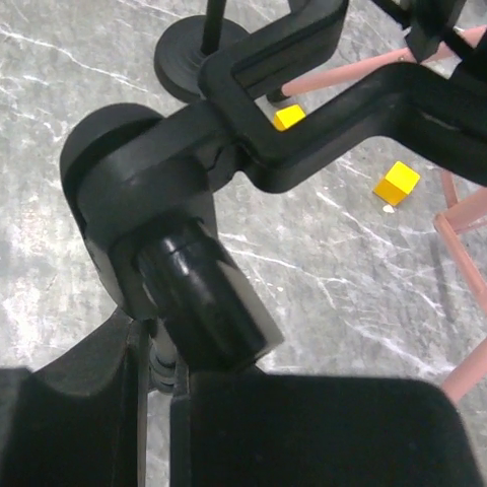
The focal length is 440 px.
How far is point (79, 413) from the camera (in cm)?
4.3
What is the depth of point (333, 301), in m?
0.379
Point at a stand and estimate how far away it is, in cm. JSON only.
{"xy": [199, 35], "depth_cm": 44.8}
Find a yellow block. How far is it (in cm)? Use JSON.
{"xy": [393, 190], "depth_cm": 40.1}
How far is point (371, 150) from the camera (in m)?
0.436
